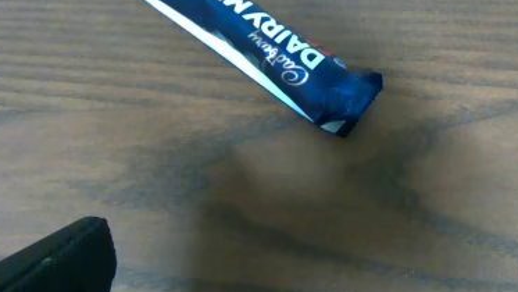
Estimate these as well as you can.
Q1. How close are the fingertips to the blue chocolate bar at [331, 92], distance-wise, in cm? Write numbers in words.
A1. ten centimetres

